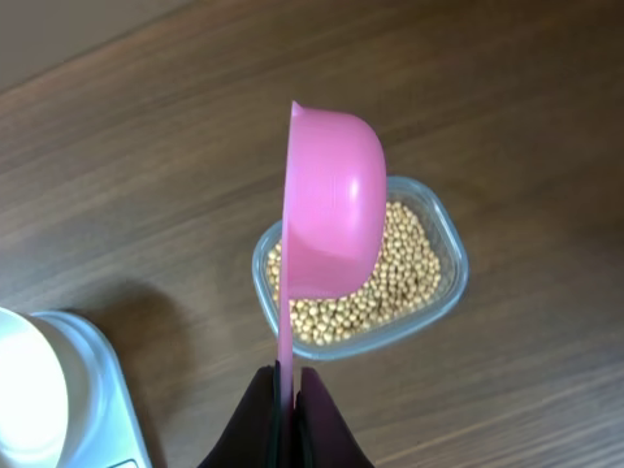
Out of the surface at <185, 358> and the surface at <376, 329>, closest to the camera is the surface at <376, 329>.
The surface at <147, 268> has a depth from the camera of 41.6 centimetres.
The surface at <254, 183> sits 42.3 centimetres from the camera.
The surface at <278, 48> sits 44.6 centimetres from the camera.
